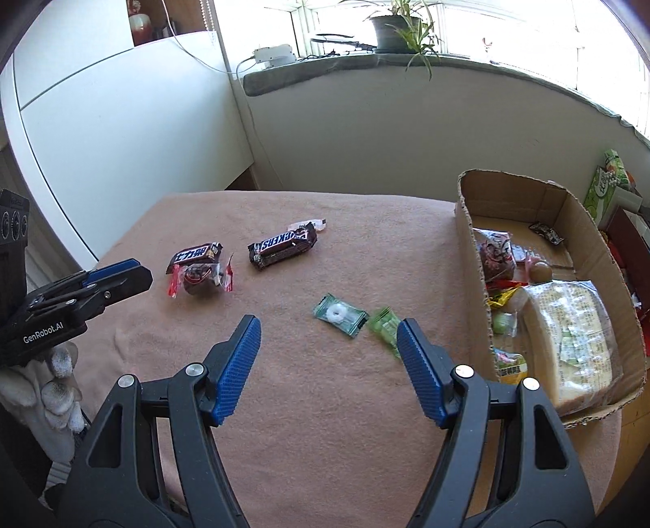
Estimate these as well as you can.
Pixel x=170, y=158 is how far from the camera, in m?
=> around 0.508 m
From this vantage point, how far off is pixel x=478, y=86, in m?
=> around 0.427 m
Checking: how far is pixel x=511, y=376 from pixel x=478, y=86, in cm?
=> around 64.2 cm
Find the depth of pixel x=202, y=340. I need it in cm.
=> around 21.4 cm
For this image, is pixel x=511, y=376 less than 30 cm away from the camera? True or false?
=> true
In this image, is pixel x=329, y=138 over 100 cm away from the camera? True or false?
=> false
